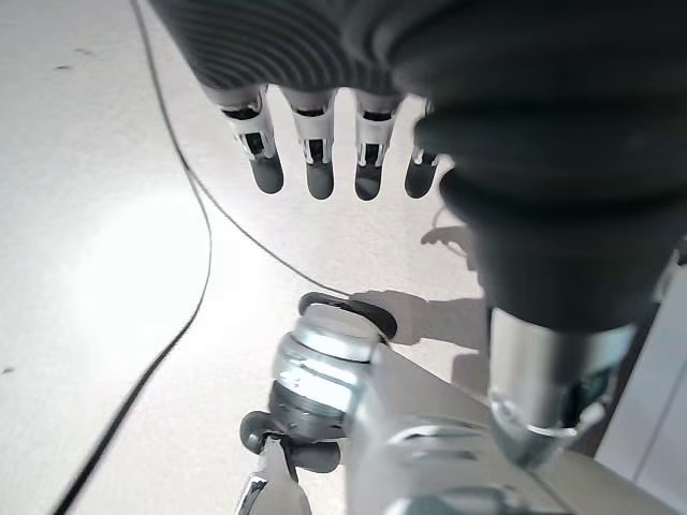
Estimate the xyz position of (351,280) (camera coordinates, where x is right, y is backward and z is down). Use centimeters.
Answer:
(2.9, -67.9, -0.7)

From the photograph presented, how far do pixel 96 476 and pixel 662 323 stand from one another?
1.063 m

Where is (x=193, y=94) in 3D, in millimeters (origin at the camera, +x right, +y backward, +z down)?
(-277, -640, -363)

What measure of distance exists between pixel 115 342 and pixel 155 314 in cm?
8.5

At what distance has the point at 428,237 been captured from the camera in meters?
0.690

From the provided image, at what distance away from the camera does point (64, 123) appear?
578 mm

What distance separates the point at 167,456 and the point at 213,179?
20.69 inches

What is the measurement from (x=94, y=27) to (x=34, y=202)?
0.332m

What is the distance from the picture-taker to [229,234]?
615 mm

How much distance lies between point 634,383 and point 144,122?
0.982m

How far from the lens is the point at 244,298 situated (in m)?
0.615

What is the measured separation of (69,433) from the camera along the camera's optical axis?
0.603 metres

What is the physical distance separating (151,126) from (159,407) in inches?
19.99

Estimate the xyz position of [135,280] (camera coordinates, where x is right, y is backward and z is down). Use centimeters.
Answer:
(-36.2, -59.5, -0.6)

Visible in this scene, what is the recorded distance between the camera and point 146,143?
58.9cm

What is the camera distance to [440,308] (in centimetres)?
69.9

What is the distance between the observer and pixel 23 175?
0.577m

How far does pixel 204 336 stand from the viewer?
0.609 metres
